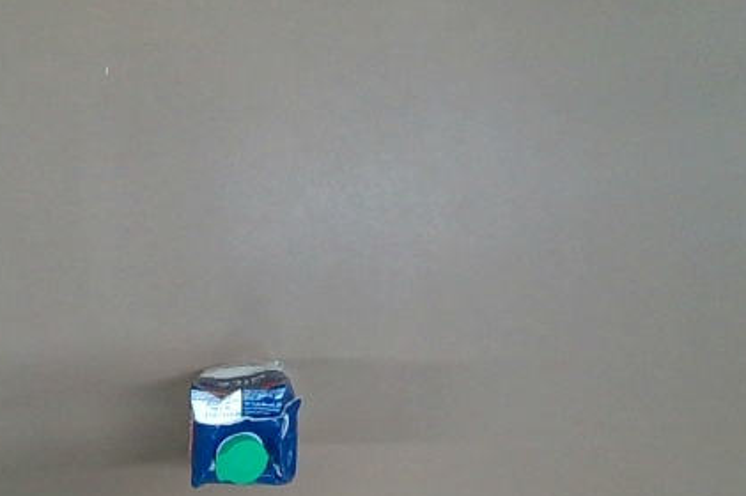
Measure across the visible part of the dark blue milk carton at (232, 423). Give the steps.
Physical span: about 7.0 cm
Edge pixels: (191, 425), (296, 422)
Apparent span = sqrt((296 - 191)^2 + (425 - 422)^2) = 105 px
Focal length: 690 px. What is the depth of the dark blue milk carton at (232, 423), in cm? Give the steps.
Depth = focal length * physical span / apparent span = 690 * 7.0 / 105 = 46.0 cm
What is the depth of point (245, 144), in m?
0.616
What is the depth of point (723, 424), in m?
0.649
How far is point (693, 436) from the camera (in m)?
0.650
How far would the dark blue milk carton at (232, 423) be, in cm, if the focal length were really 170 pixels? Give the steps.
Depth = focal length * physical span / apparent span = 170 * 7.0 / 105 = 11.3 cm
